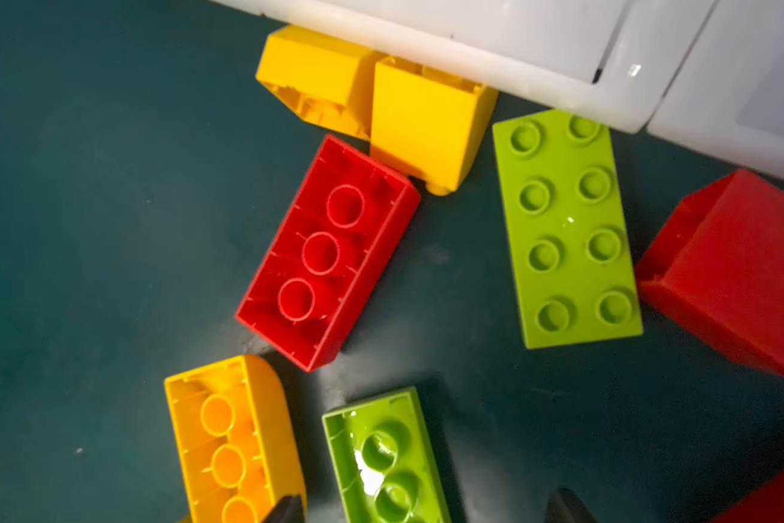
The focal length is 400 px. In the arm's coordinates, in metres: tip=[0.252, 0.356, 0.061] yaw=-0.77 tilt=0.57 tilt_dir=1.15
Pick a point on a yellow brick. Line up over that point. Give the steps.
Yellow brick: pixel (317, 71)
Where the gripper would land: (429, 459)
Offset right in the picture: about -0.029 m
Offset up in the picture: about 0.112 m
Picture right, in the arm's axes = (cos(yaw), sin(yaw)) = (cos(-0.77), sin(-0.77)) = (0.718, -0.696)
Picture up, in the arm's axes = (-sin(yaw), cos(yaw)) = (0.696, 0.718)
Move = offset right * picture right + offset up * picture up = -0.029 * (0.718, -0.696) + 0.112 * (0.696, 0.718) = (0.057, 0.101) m
New position = tip + move = (0.252, 0.356) + (0.057, 0.101) = (0.309, 0.457) m
Distance to move = sqrt(0.057^2 + 0.101^2) = 0.116 m
Lined up to begin with (within 0.02 m)? 0.116 >= 0.02, so no
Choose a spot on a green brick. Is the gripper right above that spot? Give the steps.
Green brick: pixel (577, 296)
Where the gripper would land: (429, 459)
Offset right in the picture: about 0.045 m
Offset up in the picture: about 0.049 m
Picture right, in the arm's axes = (cos(yaw), sin(yaw)) = (cos(-0.77), sin(-0.77)) = (0.718, -0.696)
Picture up, in the arm's axes = (-sin(yaw), cos(yaw)) = (0.696, 0.718)
Move = offset right * picture right + offset up * picture up = 0.045 * (0.718, -0.696) + 0.049 * (0.696, 0.718) = (0.066, 0.004) m
New position = tip + move = (0.252, 0.356) + (0.066, 0.004) = (0.318, 0.360) m
Distance to move = sqrt(0.066^2 + 0.004^2) = 0.066 m
Lined up (within 0.02 m)? 0.066 >= 0.02, so no
